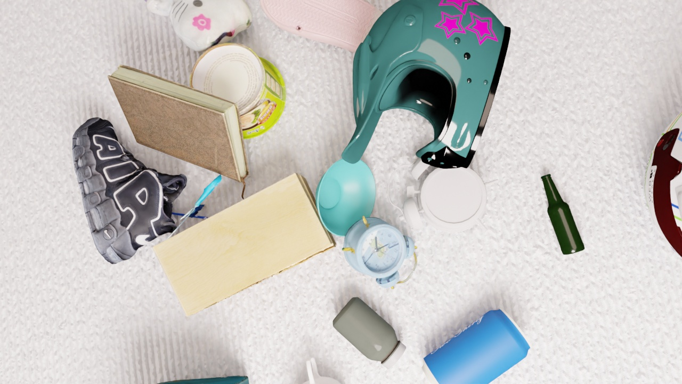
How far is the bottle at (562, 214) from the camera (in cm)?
74.0
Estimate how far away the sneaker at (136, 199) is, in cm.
78.3
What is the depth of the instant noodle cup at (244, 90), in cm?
77.8
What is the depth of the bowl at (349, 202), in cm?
75.8
